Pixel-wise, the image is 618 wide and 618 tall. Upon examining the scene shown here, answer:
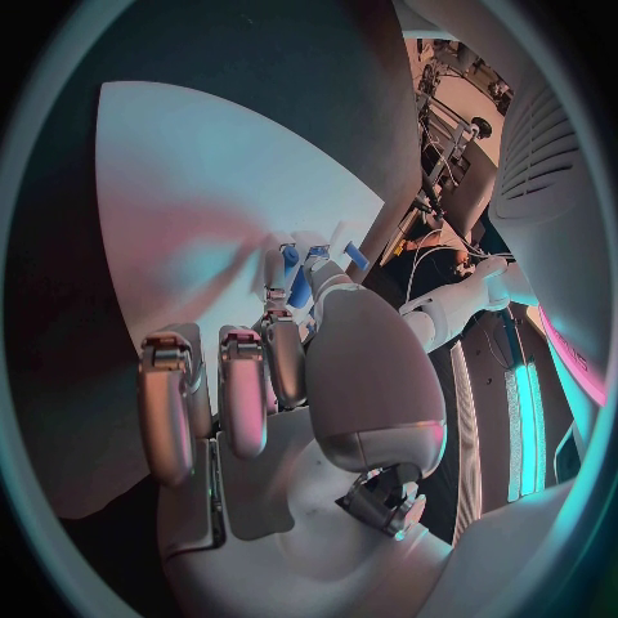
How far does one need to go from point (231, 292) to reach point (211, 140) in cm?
9.7

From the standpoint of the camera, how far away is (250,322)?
0.197 meters

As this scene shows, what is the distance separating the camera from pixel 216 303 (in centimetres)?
13.3

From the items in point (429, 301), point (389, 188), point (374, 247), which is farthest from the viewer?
point (374, 247)

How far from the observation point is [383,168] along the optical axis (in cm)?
20.7

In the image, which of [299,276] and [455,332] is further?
[455,332]

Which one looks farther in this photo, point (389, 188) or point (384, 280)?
point (384, 280)

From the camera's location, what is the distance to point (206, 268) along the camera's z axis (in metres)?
0.104

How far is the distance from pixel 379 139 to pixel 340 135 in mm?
82

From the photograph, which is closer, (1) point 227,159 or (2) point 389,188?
(1) point 227,159

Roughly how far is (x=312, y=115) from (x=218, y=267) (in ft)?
0.346

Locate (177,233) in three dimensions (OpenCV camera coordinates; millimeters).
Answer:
(-68, -32, 74)

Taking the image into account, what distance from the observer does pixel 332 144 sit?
0.117 m

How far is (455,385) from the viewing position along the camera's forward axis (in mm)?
1851

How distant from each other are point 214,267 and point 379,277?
2418 mm

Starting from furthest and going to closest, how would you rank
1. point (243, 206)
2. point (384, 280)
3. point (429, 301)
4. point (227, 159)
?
point (384, 280) > point (429, 301) > point (243, 206) > point (227, 159)

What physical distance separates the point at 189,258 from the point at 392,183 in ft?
1.122

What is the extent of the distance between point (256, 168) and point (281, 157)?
18 mm

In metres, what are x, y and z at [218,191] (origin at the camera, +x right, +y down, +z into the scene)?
(-0.046, -0.051, 0.079)

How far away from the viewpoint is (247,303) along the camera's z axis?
0.168 meters

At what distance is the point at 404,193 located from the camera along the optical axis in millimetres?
393

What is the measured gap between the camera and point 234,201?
91 millimetres

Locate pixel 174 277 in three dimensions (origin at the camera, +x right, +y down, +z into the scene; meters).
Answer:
(-0.079, -0.015, 0.088)
